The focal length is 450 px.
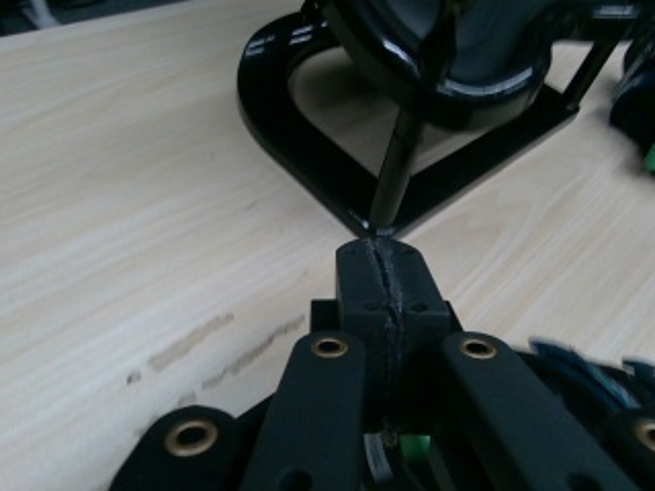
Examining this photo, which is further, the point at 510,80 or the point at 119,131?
the point at 119,131

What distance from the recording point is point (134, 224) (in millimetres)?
259

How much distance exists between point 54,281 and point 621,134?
0.45m

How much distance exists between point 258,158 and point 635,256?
0.877 ft

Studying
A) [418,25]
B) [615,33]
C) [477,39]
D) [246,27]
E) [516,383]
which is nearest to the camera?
[516,383]

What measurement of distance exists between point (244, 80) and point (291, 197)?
0.11 m

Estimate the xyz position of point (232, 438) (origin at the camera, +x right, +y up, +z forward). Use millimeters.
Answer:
(-12, -24, 56)

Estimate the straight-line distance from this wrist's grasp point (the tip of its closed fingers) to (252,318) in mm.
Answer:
134

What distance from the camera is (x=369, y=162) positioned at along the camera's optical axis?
319 millimetres

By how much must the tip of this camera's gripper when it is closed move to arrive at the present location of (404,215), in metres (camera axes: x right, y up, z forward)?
(0.036, 0.026, 0.162)

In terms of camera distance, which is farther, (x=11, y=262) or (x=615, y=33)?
(x=615, y=33)

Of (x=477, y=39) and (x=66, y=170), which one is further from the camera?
(x=66, y=170)

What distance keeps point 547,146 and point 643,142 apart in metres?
0.09

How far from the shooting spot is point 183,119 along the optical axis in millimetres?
319

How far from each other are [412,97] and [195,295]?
0.15 m

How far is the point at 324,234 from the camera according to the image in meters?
0.27

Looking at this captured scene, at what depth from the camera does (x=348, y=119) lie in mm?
346

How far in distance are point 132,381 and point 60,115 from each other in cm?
20.3

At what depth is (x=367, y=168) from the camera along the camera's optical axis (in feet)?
1.03

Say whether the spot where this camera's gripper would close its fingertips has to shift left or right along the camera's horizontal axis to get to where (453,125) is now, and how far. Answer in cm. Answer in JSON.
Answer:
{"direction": "right", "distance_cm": 4.6}

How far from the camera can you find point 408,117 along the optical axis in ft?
0.68

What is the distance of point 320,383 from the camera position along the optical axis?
63 millimetres

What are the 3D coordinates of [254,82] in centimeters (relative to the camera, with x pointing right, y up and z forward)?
(-5.5, 12.3, 33.7)

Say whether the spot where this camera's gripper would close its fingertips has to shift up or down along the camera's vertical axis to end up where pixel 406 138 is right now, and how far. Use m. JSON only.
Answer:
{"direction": "up", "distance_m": 0.060}

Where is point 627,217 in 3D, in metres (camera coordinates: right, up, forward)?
(0.222, 0.021, 0.323)

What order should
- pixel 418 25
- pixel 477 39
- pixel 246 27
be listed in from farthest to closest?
pixel 246 27 > pixel 477 39 > pixel 418 25

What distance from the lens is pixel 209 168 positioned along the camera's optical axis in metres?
0.29
